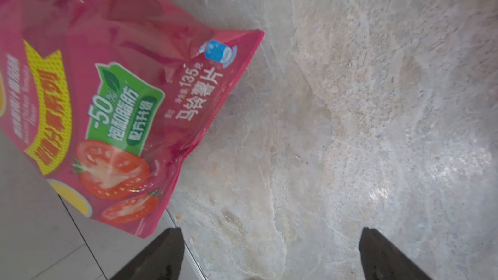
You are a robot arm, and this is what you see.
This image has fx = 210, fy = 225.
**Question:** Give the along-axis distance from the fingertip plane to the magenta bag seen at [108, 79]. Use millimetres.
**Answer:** ~50 mm

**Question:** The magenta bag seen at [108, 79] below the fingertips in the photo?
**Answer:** no

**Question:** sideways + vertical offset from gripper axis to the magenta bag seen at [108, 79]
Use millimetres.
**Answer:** 91 mm left; 51 mm up

